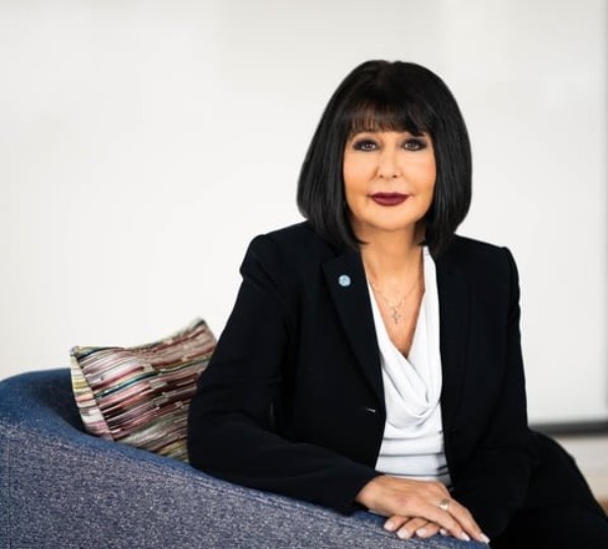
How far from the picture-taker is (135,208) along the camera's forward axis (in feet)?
13.1

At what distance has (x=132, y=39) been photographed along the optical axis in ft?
13.0

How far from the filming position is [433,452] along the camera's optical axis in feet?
6.94

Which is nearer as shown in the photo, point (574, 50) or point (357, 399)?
point (357, 399)

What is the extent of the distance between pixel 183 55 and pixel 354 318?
216 centimetres

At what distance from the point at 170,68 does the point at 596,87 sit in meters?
1.56

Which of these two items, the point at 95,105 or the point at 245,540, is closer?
the point at 245,540

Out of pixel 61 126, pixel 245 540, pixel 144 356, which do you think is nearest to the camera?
pixel 245 540

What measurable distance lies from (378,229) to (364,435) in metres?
0.39

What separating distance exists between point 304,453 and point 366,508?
0.43 ft

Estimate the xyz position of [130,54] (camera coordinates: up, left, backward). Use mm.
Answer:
(757, 598, -3957)

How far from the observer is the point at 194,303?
405cm

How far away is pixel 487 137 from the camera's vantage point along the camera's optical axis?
13.6ft

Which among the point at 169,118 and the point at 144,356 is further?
the point at 169,118

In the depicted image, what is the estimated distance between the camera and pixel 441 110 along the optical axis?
6.73ft

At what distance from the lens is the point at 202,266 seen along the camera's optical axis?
405 cm

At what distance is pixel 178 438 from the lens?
7.06 ft

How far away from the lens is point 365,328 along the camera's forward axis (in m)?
2.05

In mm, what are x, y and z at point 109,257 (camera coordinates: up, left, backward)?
(60, 675, -3998)

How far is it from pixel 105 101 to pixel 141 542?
7.69 feet

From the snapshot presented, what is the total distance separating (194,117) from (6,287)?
873mm

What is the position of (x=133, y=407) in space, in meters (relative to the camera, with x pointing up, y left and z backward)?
(-0.24, 0.31, -2.10)

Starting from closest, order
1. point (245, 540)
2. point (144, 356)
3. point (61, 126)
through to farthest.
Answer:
point (245, 540) < point (144, 356) < point (61, 126)
